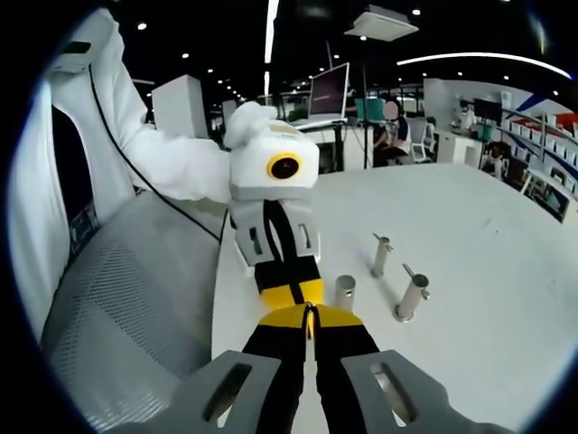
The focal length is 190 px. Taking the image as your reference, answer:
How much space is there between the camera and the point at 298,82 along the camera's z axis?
4.082 metres

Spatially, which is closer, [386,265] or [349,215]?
[386,265]

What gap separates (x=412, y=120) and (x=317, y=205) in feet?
9.079

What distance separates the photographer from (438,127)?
11.723 ft

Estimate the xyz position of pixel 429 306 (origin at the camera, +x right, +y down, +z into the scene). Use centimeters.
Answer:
(16.6, 11.0, 18.9)

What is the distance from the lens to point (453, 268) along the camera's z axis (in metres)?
0.230

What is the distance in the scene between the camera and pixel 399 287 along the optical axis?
0.744 ft

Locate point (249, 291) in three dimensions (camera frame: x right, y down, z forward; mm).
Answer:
(-72, 99, 249)

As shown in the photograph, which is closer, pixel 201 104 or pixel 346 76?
pixel 346 76

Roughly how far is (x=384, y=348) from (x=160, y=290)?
0.277m

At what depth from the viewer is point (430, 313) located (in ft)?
0.590

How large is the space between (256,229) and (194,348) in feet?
0.614

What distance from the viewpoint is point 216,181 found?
8.68 inches

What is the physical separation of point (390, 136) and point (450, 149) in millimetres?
1400

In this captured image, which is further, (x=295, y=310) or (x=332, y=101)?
(x=332, y=101)

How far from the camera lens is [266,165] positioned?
0.454 ft

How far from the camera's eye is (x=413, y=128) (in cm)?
217.6
